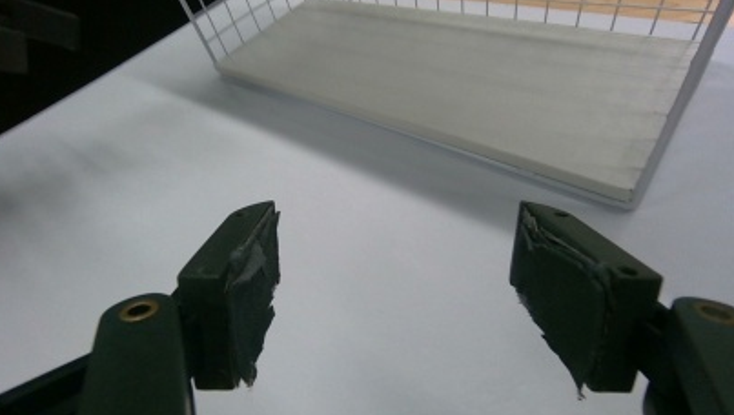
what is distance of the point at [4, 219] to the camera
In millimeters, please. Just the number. 333
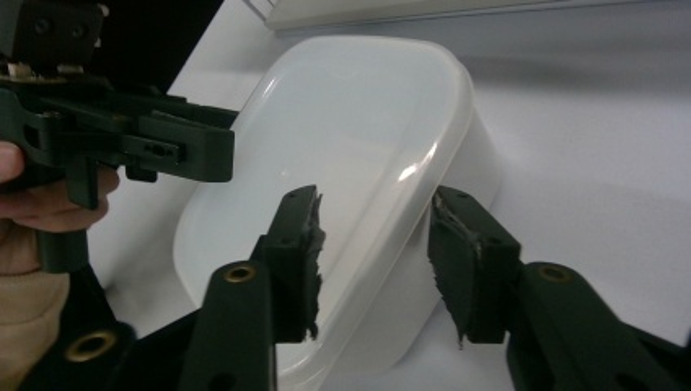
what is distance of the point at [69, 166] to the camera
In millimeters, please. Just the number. 144
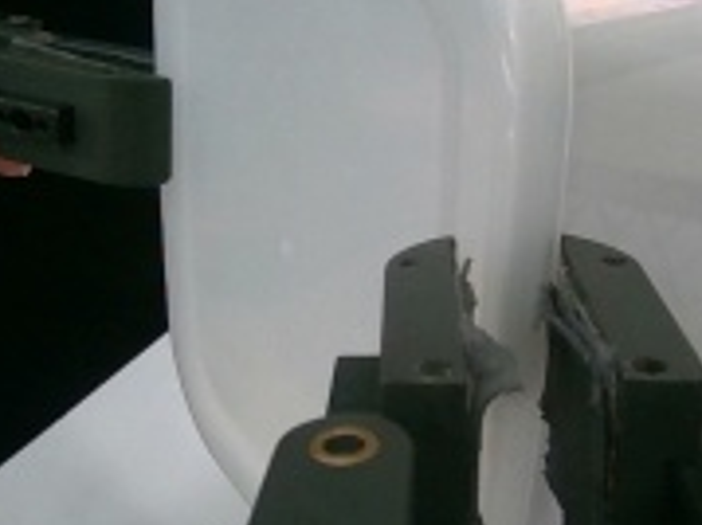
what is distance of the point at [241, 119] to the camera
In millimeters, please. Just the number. 174
